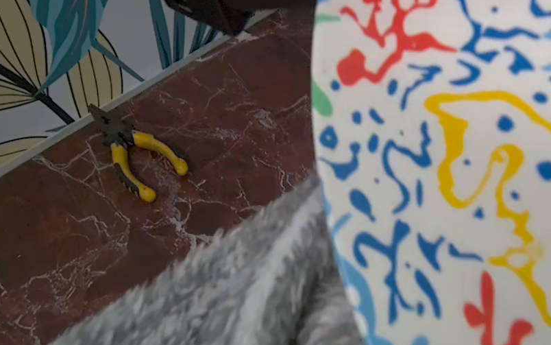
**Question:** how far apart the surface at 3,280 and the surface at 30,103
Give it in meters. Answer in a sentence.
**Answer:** The 3D distance between the surface at 3,280 and the surface at 30,103 comes to 0.22 meters.

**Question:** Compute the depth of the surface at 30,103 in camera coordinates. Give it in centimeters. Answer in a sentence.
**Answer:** In this image, the depth of the surface at 30,103 is roughly 57 centimeters.

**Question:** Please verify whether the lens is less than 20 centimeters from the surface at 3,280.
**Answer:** No

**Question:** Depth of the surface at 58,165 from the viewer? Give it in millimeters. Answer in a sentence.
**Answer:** From the viewpoint of this photo, the surface at 58,165 is 509 millimeters away.

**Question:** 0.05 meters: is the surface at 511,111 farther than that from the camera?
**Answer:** Yes

